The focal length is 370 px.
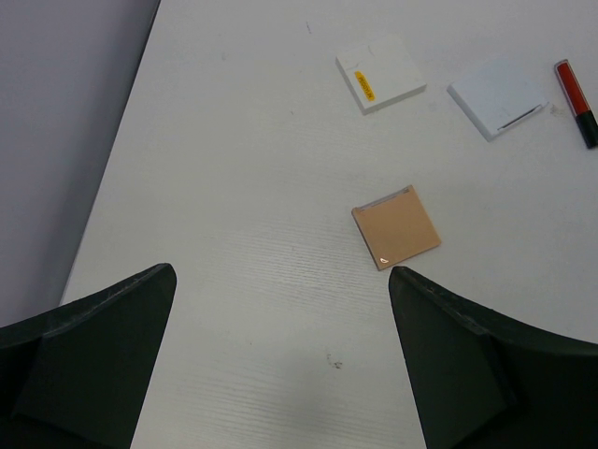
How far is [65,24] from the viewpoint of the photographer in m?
0.357

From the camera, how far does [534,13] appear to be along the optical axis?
0.418m

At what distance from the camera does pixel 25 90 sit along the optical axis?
324 millimetres

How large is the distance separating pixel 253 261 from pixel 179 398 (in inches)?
5.76

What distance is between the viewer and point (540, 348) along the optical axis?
6.5 centimetres

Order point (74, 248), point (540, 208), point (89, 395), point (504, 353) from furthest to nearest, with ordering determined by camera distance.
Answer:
1. point (74, 248)
2. point (540, 208)
3. point (89, 395)
4. point (504, 353)

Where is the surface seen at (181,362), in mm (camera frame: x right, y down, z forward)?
(-109, 126, 349)

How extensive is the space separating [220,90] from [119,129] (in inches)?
4.86

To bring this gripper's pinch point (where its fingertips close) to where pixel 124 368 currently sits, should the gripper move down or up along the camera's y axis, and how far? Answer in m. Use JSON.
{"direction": "down", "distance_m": 0.024}

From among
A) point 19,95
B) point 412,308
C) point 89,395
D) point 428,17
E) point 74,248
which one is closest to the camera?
point 89,395

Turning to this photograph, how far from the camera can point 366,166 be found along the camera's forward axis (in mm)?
386

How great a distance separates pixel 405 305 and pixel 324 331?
229 millimetres

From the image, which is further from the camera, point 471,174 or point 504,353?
point 471,174

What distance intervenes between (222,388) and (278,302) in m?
0.095

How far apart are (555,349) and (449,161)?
352 millimetres

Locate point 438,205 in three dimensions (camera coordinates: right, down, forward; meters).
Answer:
(0.147, -0.026, 0.371)

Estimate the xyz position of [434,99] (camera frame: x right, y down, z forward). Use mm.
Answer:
(154, -144, 399)

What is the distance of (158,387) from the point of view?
1.130 feet

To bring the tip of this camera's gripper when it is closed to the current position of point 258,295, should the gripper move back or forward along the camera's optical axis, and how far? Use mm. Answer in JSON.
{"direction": "forward", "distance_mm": 211}

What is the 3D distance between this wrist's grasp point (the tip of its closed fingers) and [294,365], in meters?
0.222

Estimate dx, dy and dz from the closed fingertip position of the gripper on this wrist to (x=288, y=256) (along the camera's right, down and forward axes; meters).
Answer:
(-0.001, 0.009, 0.218)

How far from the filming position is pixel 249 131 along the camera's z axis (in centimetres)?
40.3

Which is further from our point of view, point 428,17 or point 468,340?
point 428,17

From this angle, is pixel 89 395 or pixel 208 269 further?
pixel 208 269

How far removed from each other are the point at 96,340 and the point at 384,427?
0.306 meters

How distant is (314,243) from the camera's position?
369 mm

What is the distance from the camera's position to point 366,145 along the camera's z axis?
391mm
